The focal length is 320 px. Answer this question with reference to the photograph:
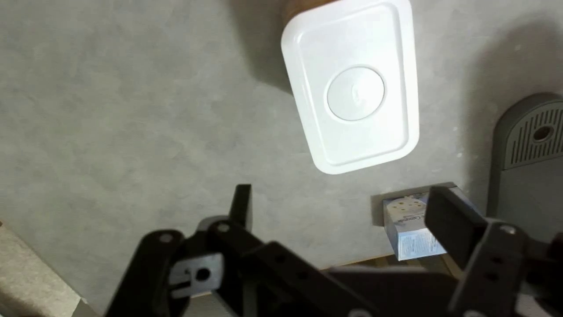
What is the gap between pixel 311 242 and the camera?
0.633 meters

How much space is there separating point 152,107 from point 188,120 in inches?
2.01

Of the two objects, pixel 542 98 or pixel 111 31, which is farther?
pixel 542 98

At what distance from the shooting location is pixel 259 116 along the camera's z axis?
475 millimetres

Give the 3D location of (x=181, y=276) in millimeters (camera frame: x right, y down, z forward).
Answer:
(-34, 39, 109)

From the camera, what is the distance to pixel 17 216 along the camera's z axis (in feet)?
1.852

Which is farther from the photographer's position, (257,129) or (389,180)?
(389,180)

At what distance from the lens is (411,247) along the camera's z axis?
52.7 centimetres

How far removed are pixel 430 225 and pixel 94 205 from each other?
567mm

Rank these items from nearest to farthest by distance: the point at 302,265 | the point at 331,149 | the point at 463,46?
the point at 302,265, the point at 331,149, the point at 463,46

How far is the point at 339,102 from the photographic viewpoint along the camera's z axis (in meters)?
0.291

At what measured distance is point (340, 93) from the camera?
0.940 ft

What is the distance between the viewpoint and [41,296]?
1.899 metres

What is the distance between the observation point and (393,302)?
8.4cm

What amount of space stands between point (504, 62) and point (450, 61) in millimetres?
77

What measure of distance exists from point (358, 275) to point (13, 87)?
53.1cm

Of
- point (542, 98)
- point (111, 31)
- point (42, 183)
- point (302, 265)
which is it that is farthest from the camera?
point (42, 183)

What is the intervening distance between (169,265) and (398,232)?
0.475m

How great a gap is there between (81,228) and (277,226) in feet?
1.170

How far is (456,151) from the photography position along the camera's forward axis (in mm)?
525

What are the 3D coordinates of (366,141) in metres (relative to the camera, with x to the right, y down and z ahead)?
(0.082, -0.018, 0.315)

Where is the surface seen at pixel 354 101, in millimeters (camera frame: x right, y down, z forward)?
(65, -53, 291)

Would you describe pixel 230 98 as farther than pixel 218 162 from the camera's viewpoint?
No
